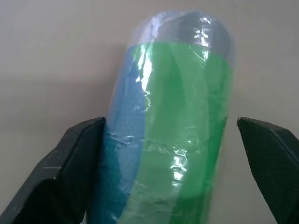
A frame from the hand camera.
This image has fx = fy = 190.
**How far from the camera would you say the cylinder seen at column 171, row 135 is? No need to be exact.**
around 0.07 meters

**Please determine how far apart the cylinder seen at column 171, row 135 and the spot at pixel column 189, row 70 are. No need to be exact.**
around 0.03 meters

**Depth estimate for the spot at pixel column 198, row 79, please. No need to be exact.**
around 0.08 meters

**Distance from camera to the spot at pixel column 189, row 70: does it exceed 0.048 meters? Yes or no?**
yes

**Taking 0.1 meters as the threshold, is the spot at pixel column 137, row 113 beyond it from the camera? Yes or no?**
no

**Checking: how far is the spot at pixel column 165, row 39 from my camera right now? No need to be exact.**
around 0.08 meters

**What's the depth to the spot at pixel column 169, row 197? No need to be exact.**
around 0.06 meters

